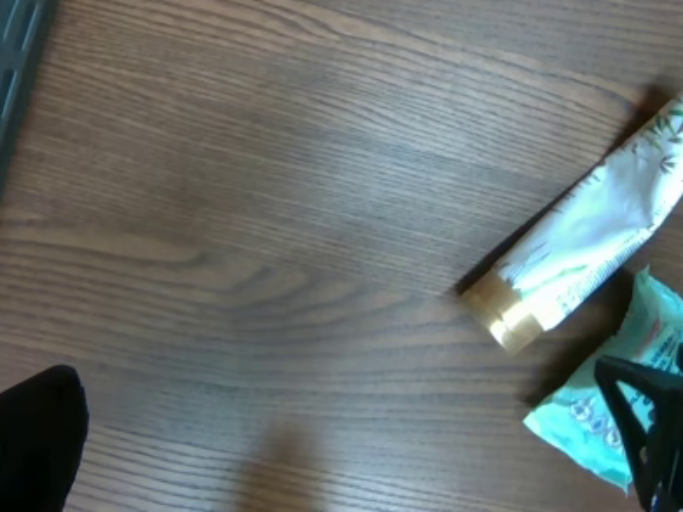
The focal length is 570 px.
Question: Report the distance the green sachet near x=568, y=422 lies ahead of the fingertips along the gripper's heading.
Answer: 0.183 meters

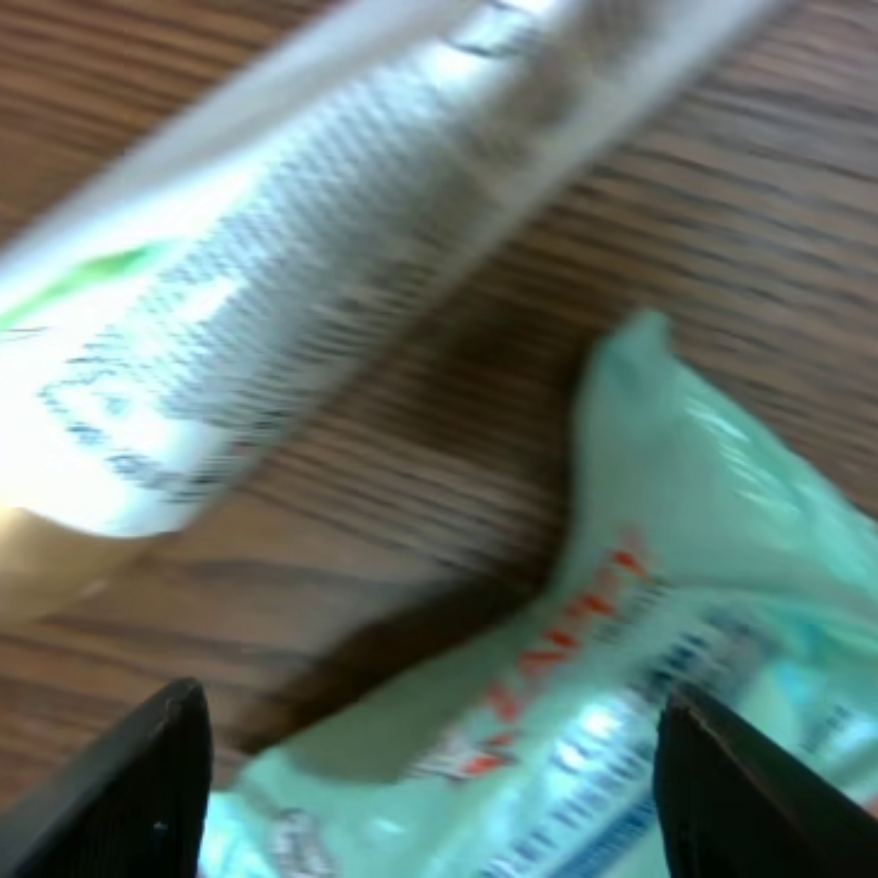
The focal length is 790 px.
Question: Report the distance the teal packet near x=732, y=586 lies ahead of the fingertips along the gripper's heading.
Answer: 0.017 meters

